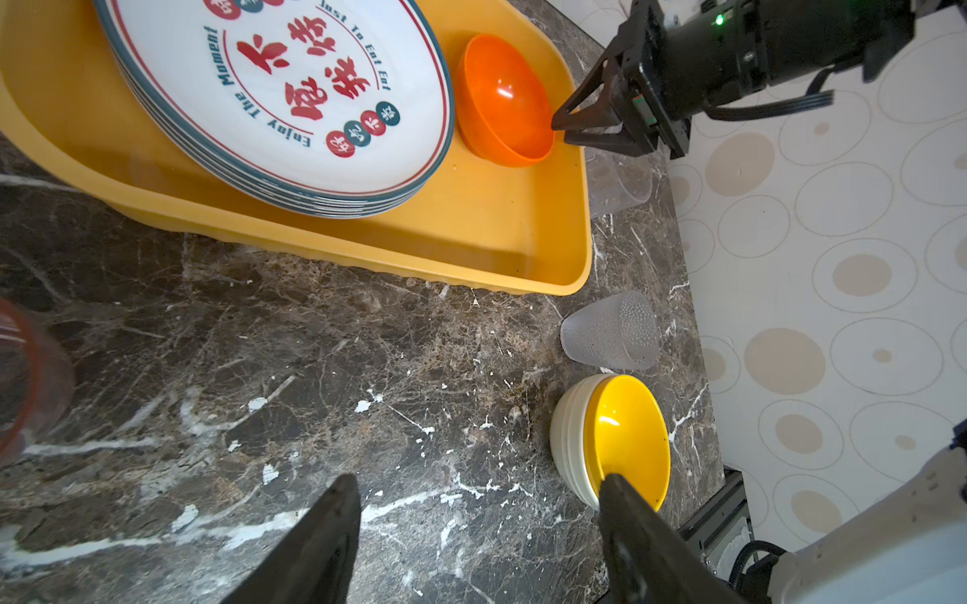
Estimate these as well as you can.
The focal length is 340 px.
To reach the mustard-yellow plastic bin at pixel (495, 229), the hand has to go right.
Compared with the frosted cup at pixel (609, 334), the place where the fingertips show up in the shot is lower.
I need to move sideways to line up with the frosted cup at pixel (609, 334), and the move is 13 cm right.
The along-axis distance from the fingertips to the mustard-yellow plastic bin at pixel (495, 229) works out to 28 cm.
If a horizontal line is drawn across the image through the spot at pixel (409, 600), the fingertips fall above it.
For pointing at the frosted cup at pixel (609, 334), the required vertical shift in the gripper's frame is down.
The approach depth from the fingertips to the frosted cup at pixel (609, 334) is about 21 cm.
